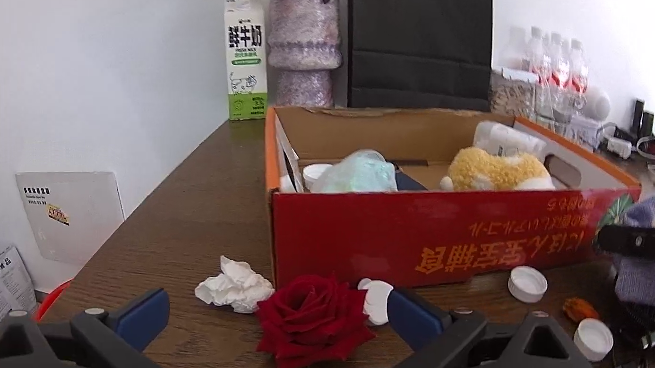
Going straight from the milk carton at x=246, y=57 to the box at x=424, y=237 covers 20 in.
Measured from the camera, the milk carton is 23 in away.
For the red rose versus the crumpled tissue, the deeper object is the crumpled tissue.
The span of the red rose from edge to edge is 2 in.
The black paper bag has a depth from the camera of 20 in.
